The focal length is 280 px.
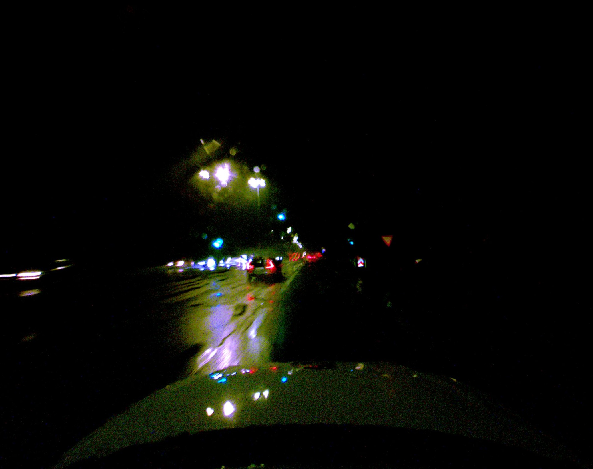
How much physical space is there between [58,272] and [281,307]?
16.1 m

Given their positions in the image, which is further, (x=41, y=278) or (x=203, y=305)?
(x=41, y=278)

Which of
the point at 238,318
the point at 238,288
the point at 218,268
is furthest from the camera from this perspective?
the point at 218,268

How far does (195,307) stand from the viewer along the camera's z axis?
7959mm

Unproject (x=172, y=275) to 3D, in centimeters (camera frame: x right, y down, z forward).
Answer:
(-822, 268, 1861)

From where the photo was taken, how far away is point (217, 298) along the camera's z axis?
9568 millimetres

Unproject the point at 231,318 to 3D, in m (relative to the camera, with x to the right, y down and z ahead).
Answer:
(-1.56, 1.99, 6.61)

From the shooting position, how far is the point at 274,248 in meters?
8.98

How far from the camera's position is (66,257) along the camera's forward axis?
3900cm

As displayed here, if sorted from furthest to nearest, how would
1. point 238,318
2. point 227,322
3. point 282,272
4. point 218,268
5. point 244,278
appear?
point 218,268 → point 282,272 → point 244,278 → point 238,318 → point 227,322

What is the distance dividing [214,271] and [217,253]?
3.98m

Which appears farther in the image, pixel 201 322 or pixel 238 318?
pixel 238 318

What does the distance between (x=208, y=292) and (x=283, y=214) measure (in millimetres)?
16260

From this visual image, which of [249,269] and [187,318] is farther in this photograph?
[249,269]

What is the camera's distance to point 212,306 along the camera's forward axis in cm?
793

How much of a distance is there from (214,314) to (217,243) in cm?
2051

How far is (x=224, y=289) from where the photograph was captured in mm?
11943

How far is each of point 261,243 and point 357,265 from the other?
29.8 metres

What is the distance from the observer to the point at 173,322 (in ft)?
20.4

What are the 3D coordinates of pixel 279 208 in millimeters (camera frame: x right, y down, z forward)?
(-1637, -2421, 26656)

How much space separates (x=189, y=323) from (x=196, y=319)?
1.31 ft

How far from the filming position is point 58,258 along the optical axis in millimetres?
33139

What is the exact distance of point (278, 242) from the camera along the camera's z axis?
9.09 meters
